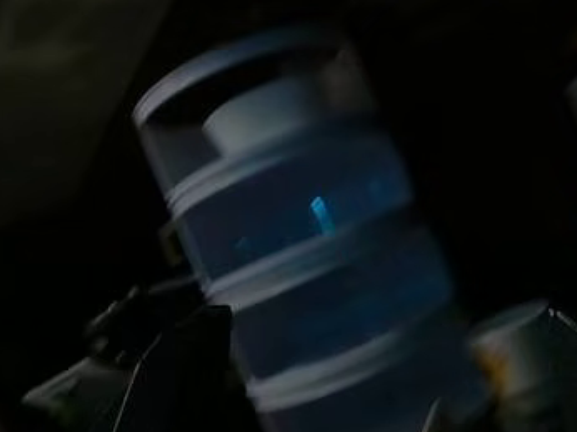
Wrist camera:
Find the depth of the stacked blue container at 301,271. Answer: 23.4 inches
Find the depth of the point at 214,199. Answer: 24.2 inches
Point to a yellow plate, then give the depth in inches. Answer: no yellow plate in this image
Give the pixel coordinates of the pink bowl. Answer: not in view
